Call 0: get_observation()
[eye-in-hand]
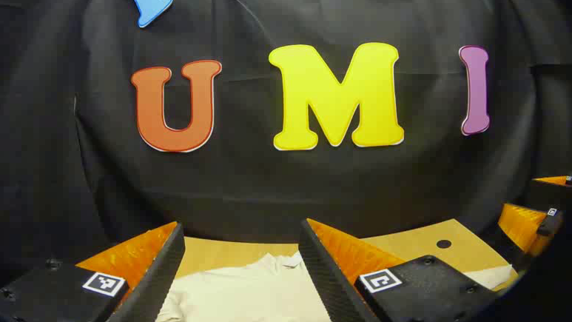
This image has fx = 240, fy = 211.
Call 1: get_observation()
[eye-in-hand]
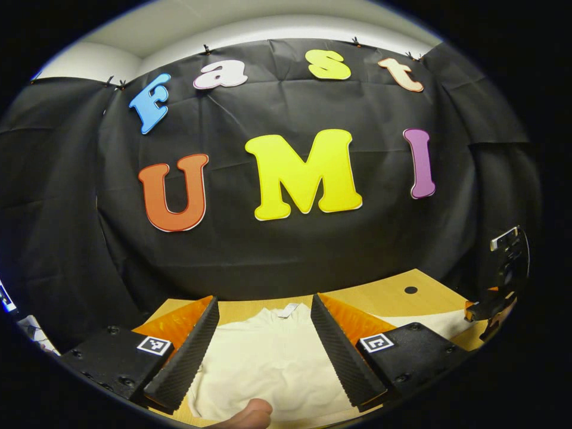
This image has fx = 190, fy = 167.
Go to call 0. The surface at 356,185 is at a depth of 24.7 in.
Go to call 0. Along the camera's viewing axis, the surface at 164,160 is 25.6 in out.
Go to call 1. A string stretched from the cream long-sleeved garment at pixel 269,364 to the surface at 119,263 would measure 30.6 in.
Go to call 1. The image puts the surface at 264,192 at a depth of 23.0 in.
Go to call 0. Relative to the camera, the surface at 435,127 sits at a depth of 22.4 in.
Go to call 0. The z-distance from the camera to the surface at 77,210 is 24.4 in.
